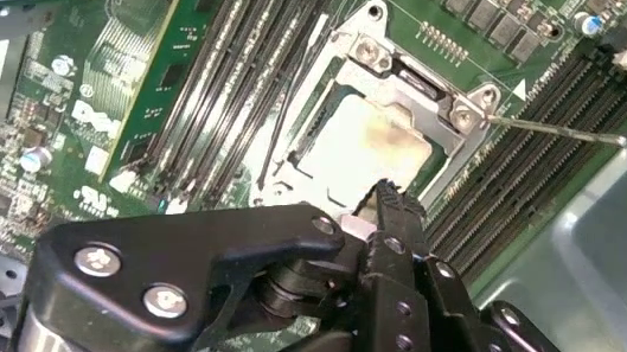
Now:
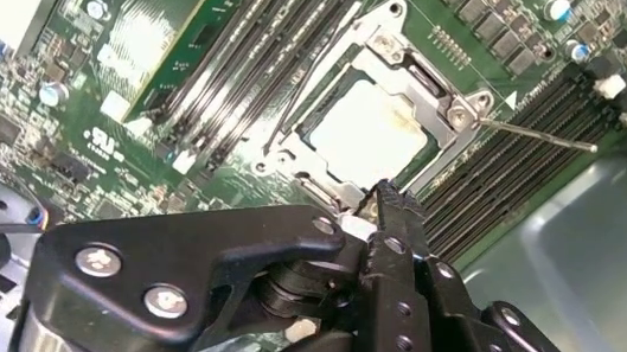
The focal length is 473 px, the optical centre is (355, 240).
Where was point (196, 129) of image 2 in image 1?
[184, 174]
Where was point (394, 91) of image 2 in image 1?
[386, 102]
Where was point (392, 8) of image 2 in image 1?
[372, 12]
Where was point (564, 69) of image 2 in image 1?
[576, 46]
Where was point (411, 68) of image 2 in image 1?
[402, 73]
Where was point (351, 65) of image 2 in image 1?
[335, 81]
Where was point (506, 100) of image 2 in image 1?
[514, 91]
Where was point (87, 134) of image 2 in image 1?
[77, 194]
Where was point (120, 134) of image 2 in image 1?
[109, 189]
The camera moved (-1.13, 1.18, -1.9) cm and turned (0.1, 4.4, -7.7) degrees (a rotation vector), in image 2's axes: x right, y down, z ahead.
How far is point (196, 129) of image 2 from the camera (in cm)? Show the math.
In image 1: (184, 174)
Lens distortion: small
With the camera's turn undone = (184, 174) rotated by (-0.1, -4.4, 7.7) degrees = (153, 147)
Shift in x = 153 - 196 = -43 px
Pixels from centre = 153 - 355 = -202 px
Depth = (focal length · move right - pixels from centre · move ahead) / shift = (473 · (-1.13) - (-202) · (-1.9)) / (-43) = (-534.49 - 383.8) / (-43) = -918.29 / (-43) = 21.4 cm
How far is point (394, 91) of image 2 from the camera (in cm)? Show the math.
In image 1: (386, 102)
Lens distortion: small
With the camera's turn undone = (386, 102) rotated by (-0.1, -4.4, 7.7) degrees = (368, 106)
Shift in x = 368 - 394 = -26 px
Pixels from centre = 368 - 355 = 13 px
Depth = (focal length · move right - pixels from centre · move ahead) / shift = (473 · (-1.13) - 13 · (-1.9)) / (-26) = (-534.49 - (-24.7)) / (-26) = -509.79 / (-26) = 19.6 cm
